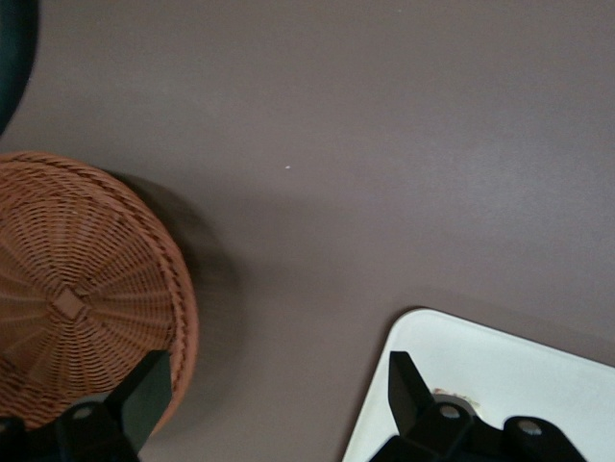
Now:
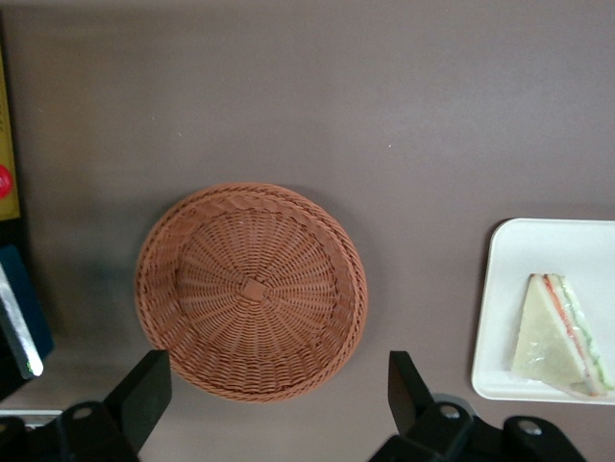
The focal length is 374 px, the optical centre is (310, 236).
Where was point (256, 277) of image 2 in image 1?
[74, 288]
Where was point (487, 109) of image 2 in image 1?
[426, 154]
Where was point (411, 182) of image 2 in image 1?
[306, 222]
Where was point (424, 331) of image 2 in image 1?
[281, 422]
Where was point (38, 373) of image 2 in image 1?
out of view
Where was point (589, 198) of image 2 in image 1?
[535, 311]
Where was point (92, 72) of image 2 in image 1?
out of view
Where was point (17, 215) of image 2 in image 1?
out of view
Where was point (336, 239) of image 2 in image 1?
[166, 268]
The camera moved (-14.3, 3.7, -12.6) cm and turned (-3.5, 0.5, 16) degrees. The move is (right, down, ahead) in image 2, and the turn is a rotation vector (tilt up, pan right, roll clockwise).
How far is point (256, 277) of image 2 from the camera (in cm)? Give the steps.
Same point in image 1: (74, 288)
Lens distortion: small
Corrected for the turn = (74, 288) rotated by (3.5, -0.5, -16) degrees = (92, 328)
Parallax in x = 92 − 256 = -164 px
Pixels from centre = 92 − 310 = -218 px
Depth = (focal length × move right − pixels from centre × move ahead) ÷ parallax = (374 × (-14.3) − (-218) × (-12.6)) ÷ (-164) = (-5348.2 − 2746.8) ÷ (-164) = -8095 ÷ (-164) = 49.4 cm
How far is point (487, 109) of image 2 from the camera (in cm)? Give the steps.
Same point in image 1: (426, 154)
Lens distortion: small
Corrected for the turn = (426, 154) rotated by (3.5, -0.5, -16) degrees = (394, 101)
Parallax in x = 394 − 487 = -93 px
Pixels from centre = 394 − 310 = 84 px
Depth = (focal length × move right − pixels from centre × move ahead) ÷ parallax = (374 × (-14.3) − 84 × (-12.6)) ÷ (-93) = (-5348.2 − (-1058.4)) ÷ (-93) = -4289.8 ÷ (-93) = 46.1 cm
